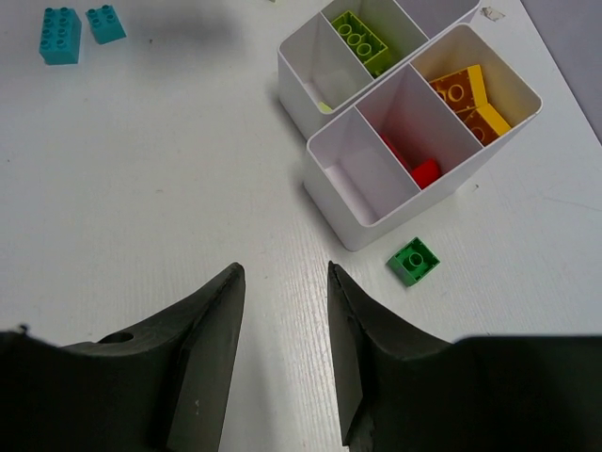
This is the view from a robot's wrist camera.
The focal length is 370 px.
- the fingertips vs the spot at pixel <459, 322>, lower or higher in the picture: higher
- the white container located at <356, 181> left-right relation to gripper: right
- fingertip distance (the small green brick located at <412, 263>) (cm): 21.6
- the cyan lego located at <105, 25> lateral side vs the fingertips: left
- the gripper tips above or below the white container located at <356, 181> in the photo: below
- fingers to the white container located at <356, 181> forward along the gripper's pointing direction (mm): 191
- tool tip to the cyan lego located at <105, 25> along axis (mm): 361
